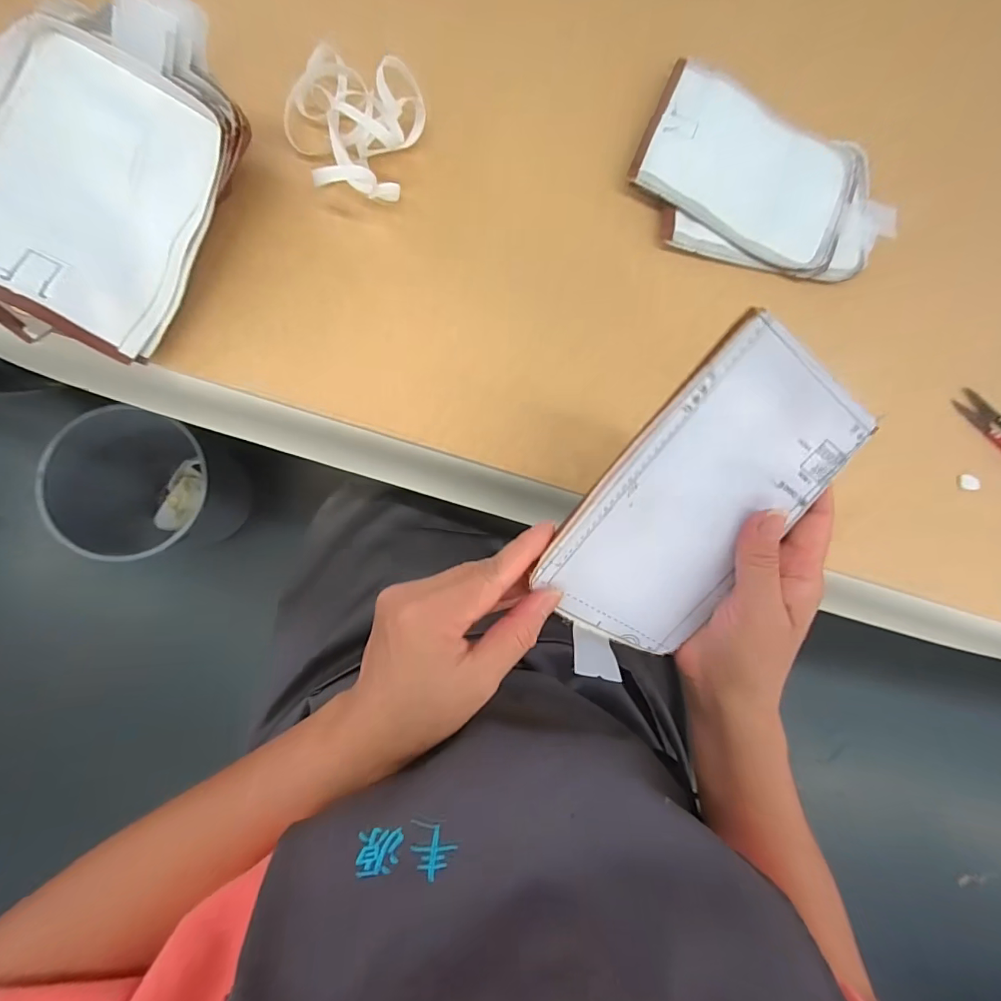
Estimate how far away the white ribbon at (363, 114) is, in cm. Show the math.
Endpoints: (396, 56), (361, 195)
Actual size ~ 10.9 cm
Size in the image = sqrt((396 - 361)**2 + (195 - 56)**2) = 143 px
Focal length ~ 470 px
Depth = focal length * actual size / size in the image = 470 * 10.9 / 143 = 35.8 cm
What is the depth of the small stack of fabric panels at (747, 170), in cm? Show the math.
Endpoints: (654, 115), (894, 236)
Actual size ~ 22.9 cm
Size in the image = sqrt((894 - 654)**2 + (236 - 115)**2) = 269 px
Depth = focal length * actual size / size in the image = 470 * 22.9 / 269 = 40.0 cm
